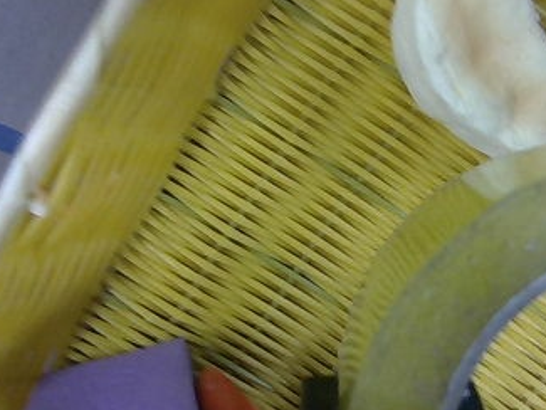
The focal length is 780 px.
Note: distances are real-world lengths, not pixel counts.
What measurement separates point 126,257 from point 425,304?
19.8 cm

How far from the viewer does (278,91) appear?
29.0cm

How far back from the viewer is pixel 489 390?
1.055 ft

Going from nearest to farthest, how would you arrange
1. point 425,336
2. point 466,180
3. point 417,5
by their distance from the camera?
point 425,336 → point 466,180 → point 417,5

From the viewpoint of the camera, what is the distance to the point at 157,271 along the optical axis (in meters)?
0.312

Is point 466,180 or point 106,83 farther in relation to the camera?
point 106,83

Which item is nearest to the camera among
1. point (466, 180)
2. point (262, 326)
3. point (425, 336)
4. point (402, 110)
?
point (425, 336)

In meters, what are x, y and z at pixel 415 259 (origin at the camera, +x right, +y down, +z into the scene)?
(0.025, 0.009, 0.136)

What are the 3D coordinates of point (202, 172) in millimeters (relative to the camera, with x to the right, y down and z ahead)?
(-27, -13, 301)

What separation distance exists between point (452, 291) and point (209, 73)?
17.3 centimetres

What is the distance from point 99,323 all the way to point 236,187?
0.254 feet

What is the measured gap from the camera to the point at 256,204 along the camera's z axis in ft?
1.000

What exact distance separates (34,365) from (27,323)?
0.028 metres

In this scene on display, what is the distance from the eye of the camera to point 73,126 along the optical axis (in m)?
0.240

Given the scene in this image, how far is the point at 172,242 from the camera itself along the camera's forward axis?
1.012 ft

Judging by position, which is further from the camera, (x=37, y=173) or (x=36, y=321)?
(x=36, y=321)

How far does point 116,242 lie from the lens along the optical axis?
0.301 m

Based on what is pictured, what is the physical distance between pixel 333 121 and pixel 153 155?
2.67 inches

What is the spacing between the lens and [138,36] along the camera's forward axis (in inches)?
9.33

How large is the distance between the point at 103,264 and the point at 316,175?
8.8 centimetres

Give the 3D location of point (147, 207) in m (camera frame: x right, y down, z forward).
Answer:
(-0.048, 0.001, 0.303)

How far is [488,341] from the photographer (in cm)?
13.0

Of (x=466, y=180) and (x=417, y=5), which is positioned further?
(x=417, y=5)
